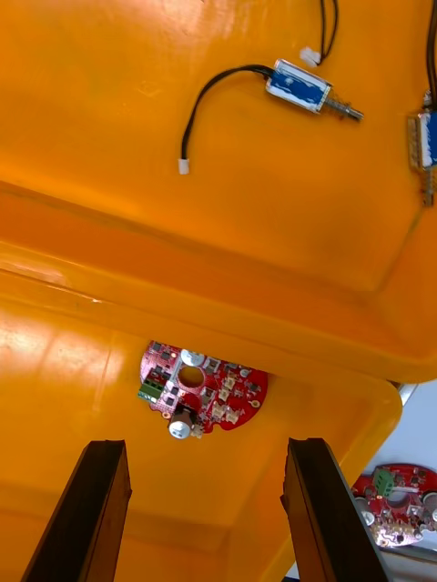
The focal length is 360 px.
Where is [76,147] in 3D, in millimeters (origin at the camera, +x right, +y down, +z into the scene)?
(-76, -77, 203)

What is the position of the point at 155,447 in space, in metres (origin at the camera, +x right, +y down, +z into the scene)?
(-0.045, 0.138, 0.295)

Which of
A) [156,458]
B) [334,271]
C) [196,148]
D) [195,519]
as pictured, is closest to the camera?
[196,148]

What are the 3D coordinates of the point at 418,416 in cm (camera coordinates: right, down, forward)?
(16.3, 10.5, 27.6)

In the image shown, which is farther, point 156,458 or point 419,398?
point 156,458

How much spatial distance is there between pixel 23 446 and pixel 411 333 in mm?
307

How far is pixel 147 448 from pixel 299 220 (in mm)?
220

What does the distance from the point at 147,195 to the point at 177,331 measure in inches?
3.44

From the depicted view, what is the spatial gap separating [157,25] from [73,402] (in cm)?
25.7

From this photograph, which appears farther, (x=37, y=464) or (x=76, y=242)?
(x=37, y=464)

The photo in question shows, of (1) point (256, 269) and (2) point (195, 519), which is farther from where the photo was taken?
(2) point (195, 519)

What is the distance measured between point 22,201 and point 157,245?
0.082m

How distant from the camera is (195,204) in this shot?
215 millimetres

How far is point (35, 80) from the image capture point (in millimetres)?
189

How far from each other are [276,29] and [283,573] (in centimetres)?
34.8

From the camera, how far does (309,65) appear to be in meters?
0.184

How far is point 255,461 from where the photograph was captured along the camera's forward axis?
30.0cm

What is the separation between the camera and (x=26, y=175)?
8.25 inches

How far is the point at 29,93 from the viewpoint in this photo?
192 millimetres

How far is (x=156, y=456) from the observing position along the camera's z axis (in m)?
0.300

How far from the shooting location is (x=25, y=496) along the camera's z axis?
1.063ft

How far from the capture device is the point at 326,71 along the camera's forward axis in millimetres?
185

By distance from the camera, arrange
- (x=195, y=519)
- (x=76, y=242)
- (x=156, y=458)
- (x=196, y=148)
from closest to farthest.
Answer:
(x=76, y=242) < (x=196, y=148) < (x=156, y=458) < (x=195, y=519)
